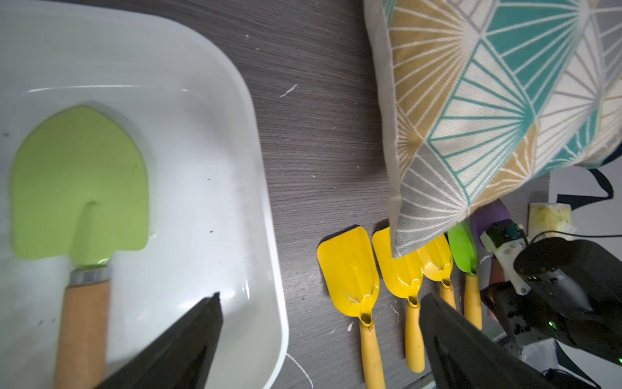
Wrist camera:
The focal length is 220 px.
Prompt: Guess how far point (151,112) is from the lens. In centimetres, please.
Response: 16.9

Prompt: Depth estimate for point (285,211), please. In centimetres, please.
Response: 22.5

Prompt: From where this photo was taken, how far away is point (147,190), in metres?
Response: 0.160

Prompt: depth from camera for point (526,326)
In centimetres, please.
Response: 28.4

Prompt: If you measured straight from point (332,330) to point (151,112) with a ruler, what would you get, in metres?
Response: 0.275

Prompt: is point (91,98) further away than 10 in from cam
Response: No.

